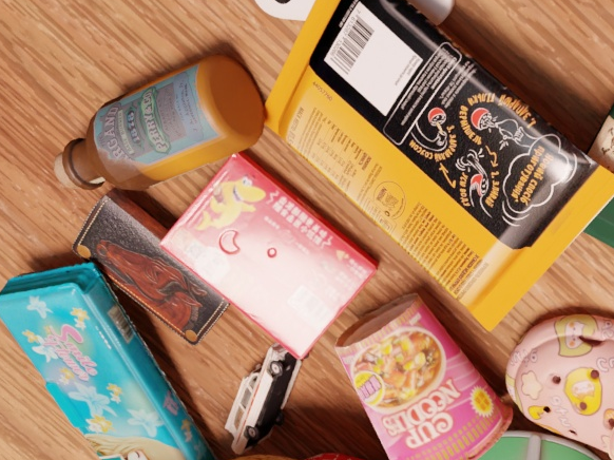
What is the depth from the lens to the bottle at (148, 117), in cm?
67.6
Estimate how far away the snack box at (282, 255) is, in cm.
69.7
